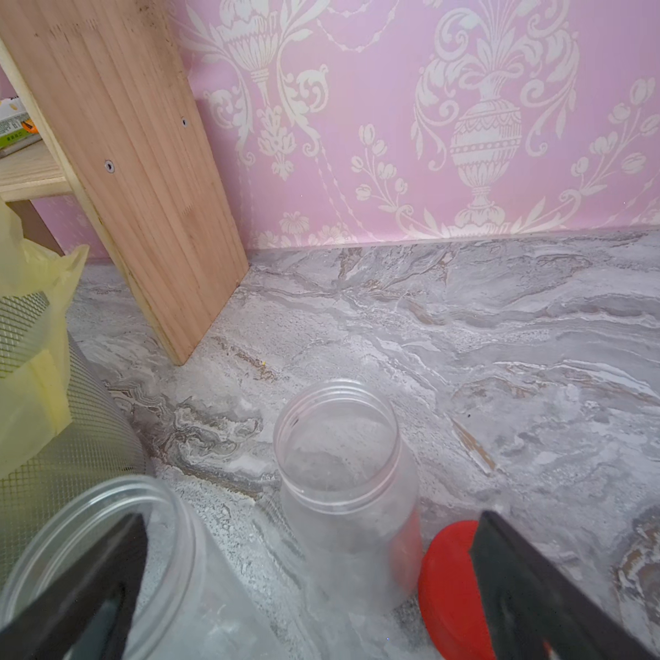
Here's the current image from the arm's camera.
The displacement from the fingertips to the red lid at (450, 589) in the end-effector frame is 80 mm right, 126 mm down and 60 mm forward.
